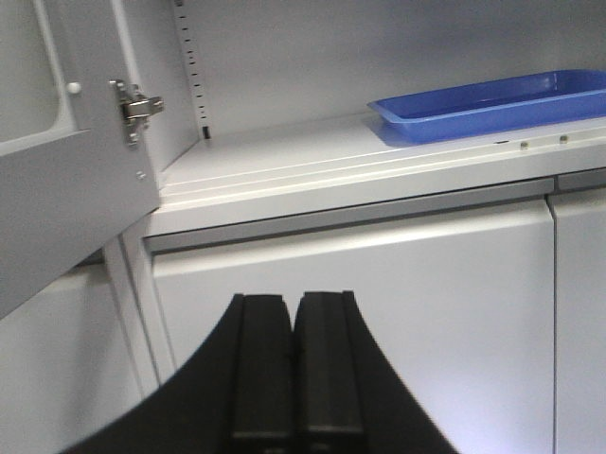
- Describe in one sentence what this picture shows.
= A shallow blue tray rests on a white shelf of a cabinet-like unit with an open grey door on the left, and black gripper fingers stick up from the bottom of the view.
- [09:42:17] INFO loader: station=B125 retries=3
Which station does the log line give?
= Station B125
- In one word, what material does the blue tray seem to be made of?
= Plastic
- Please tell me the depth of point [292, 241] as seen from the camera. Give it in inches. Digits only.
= 19.4
